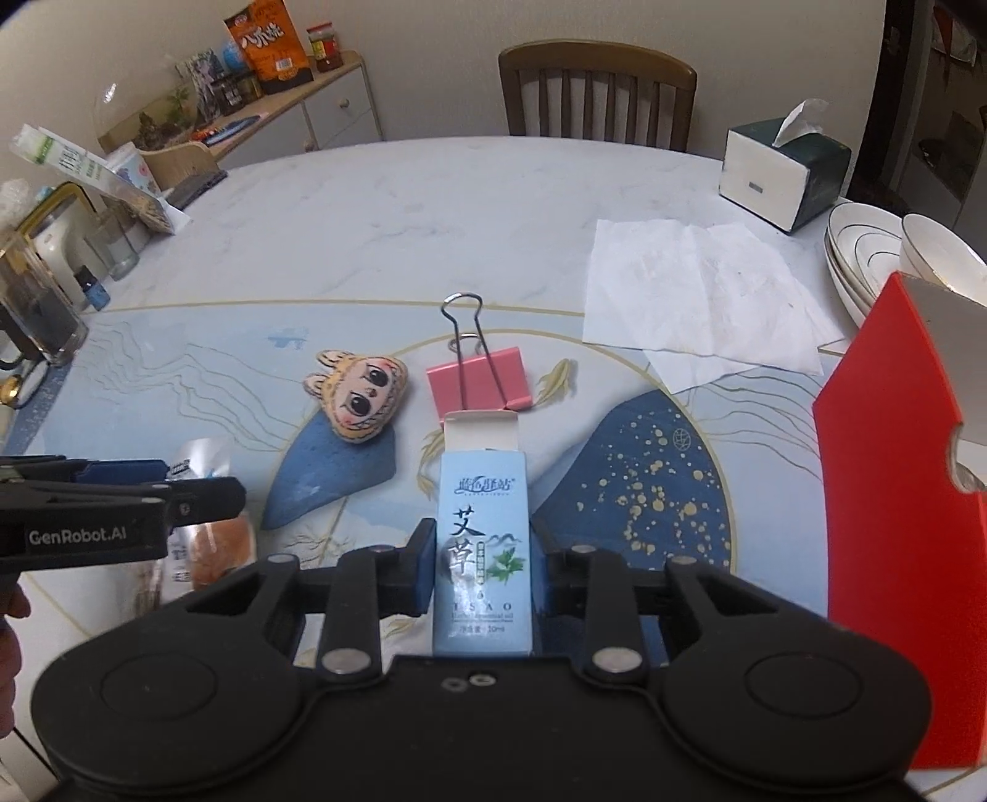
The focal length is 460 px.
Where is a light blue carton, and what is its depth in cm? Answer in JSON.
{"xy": [483, 537], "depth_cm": 13.2}
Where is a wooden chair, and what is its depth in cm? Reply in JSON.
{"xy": [598, 60], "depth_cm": 77.0}
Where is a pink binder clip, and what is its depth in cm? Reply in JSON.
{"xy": [482, 377], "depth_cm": 24.5}
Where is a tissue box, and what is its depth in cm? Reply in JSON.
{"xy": [784, 173], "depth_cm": 29.1}
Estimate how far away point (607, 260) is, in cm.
31.8
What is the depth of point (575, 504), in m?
0.22
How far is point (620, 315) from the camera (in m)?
0.29
